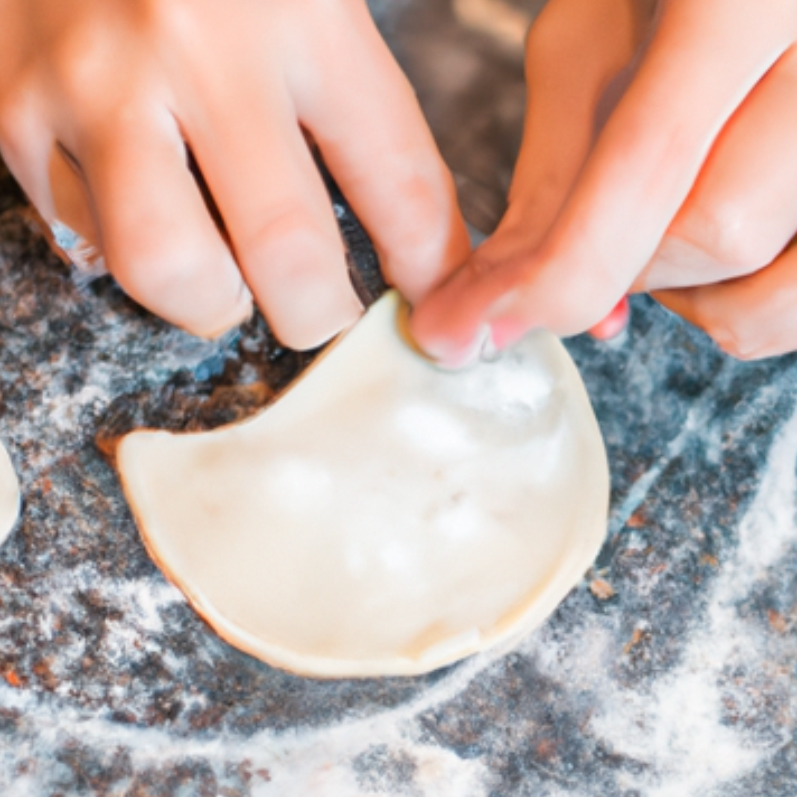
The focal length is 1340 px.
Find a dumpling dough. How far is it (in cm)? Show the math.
Pixel: (381, 504)
Edge pixels: (148, 545), (605, 464)
Size in the image = sqrt((605 - 148)^2 + (545 - 464)^2) = 464 px
True size: about 8.7 cm
Distance = focal length * true size / size in the image = 1340 * 8.7 / 464 = 25.1 cm
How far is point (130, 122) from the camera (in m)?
0.213
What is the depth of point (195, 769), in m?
0.247
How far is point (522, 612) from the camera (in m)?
0.251
